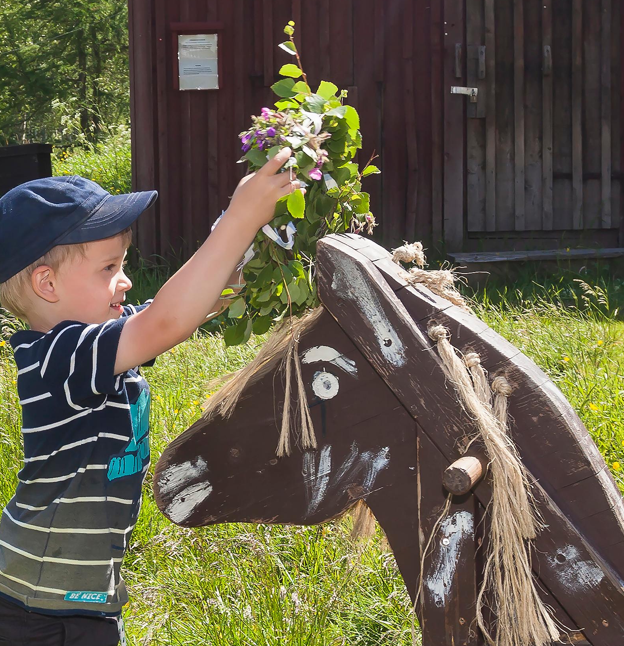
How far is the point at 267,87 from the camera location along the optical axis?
7.02m

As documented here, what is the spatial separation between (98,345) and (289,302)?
0.36 m

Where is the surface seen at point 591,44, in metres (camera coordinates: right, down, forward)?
(2.37, -2.36, 7.11)

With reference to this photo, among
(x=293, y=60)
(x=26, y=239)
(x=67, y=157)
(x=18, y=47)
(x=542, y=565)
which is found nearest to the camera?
(x=542, y=565)

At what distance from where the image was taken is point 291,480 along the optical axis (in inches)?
57.1

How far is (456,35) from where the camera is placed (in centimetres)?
700

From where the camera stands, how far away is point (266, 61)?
6935 millimetres

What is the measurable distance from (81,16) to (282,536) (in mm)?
14370

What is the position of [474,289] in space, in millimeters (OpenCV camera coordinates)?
(1257, -259, 6494)

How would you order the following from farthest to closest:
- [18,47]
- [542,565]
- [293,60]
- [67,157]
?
[18,47]
[67,157]
[293,60]
[542,565]

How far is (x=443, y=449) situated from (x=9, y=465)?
7.47 ft

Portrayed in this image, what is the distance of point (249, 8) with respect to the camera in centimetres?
693

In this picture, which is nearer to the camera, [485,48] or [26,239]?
[26,239]

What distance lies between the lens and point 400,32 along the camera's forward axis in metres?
7.01

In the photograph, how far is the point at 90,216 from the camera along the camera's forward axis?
5.41ft

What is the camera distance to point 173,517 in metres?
1.51

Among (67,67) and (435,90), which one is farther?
(67,67)

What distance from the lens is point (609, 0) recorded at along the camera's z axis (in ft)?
23.1

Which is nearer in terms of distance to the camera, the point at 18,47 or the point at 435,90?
the point at 435,90

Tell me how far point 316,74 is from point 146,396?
5624 millimetres

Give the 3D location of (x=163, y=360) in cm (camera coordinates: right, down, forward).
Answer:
(-77, 19, 437)

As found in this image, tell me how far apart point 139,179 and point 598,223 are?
3957 millimetres

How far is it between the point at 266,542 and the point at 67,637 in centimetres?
110
